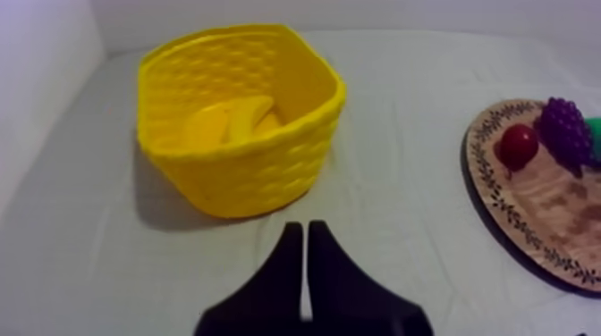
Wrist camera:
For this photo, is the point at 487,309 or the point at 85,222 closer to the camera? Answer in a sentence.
The point at 487,309 is closer.
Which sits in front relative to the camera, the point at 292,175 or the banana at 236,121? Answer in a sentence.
The point at 292,175 is closer.
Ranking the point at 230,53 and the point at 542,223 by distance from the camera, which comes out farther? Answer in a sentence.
I think the point at 230,53.
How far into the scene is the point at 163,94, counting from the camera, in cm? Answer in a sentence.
The depth is 40.1 centimetres.
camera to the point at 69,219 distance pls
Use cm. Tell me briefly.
Approximately 36.0 centimetres.
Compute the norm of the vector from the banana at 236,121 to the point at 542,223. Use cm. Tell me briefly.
Around 40.4 centimetres.
